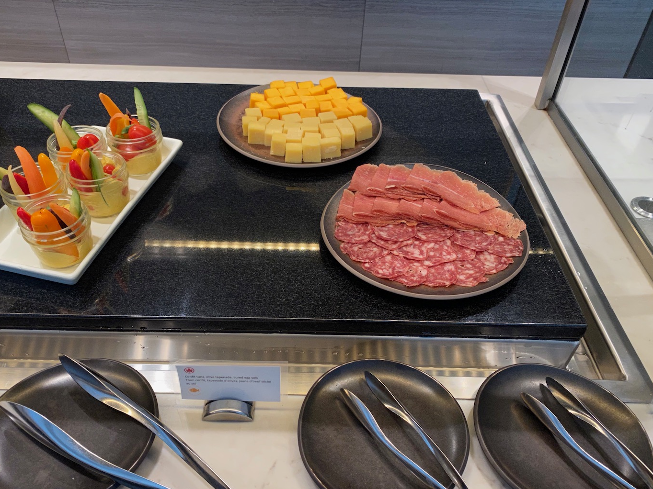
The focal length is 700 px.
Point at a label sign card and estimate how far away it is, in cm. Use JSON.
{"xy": [230, 382], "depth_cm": 70.7}
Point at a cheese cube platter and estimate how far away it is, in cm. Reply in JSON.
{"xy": [298, 124], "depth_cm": 98.6}
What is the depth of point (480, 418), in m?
0.703
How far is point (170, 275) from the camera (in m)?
0.793
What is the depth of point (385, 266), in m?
0.782
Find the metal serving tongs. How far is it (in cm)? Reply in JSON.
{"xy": [146, 420], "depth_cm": 67.6}
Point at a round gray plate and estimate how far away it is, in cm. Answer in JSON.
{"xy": [422, 288], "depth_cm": 76.2}
